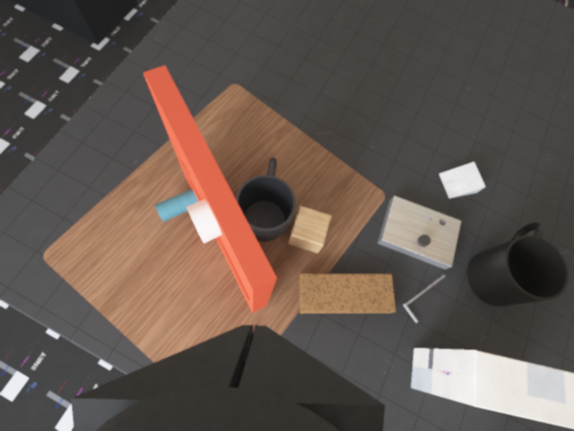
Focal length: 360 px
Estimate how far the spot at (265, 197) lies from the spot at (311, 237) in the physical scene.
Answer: Approximately 9.2cm.
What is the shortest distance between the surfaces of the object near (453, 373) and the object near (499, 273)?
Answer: Approximately 7.7cm.
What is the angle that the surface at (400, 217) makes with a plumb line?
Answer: Approximately 90 degrees.
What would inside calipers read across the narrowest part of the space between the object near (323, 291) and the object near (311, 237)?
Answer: Approximately 3.1cm.
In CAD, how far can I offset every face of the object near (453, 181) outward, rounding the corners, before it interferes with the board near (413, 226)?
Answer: Approximately 3.8cm.
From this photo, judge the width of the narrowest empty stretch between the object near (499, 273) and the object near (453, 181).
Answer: Approximately 7.4cm.
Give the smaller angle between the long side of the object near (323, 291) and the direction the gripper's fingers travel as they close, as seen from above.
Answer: Approximately 2 degrees.
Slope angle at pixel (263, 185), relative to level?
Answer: Approximately 88 degrees.
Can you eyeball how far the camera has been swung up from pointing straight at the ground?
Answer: Approximately 20 degrees.
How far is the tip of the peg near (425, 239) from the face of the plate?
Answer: Approximately 0.8cm.
